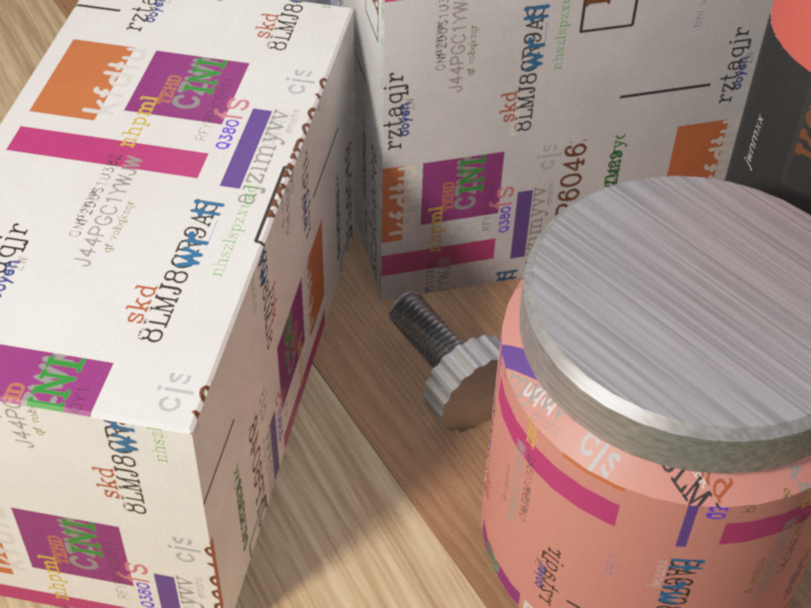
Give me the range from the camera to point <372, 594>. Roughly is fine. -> 342 mm
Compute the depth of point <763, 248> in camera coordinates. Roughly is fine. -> 293 mm
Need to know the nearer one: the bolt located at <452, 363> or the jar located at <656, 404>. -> the jar
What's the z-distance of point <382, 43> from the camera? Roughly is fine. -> 340 mm
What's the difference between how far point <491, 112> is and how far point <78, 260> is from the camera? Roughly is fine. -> 65 mm
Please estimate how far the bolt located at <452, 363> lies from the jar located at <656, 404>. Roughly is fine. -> 105 mm
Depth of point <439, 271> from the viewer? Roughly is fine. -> 408 mm
